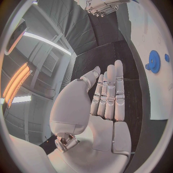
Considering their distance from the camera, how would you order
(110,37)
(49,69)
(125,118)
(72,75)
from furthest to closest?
(49,69), (72,75), (110,37), (125,118)

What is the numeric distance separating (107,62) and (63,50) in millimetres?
1667

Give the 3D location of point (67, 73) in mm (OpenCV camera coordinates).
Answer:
(-636, -354, 1490)

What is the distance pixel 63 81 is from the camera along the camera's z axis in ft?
4.803

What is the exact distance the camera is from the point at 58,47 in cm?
126.3

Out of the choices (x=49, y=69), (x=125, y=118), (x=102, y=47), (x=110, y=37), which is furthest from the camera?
(x=49, y=69)

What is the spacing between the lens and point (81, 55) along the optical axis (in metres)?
1.392

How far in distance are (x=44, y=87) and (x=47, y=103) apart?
17.98 inches

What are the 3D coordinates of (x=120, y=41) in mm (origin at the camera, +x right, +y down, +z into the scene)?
(762, -847, 803)

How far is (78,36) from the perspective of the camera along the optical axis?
1.031 metres

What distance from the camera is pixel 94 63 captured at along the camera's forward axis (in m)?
1.007

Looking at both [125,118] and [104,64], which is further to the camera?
[104,64]

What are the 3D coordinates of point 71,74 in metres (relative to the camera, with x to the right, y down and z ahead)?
(-0.463, -0.299, 1.354)

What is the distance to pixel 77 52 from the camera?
1.455 m

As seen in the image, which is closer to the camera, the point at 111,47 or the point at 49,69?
the point at 111,47

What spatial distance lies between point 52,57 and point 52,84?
3.001 ft

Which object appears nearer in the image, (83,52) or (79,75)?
(79,75)

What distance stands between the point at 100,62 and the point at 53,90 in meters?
1.723

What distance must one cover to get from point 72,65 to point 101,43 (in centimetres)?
100.4

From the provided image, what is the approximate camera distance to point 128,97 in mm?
557

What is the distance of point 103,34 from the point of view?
0.846 metres

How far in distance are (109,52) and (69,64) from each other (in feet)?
4.454

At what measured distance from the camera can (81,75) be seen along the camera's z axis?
1.111 metres
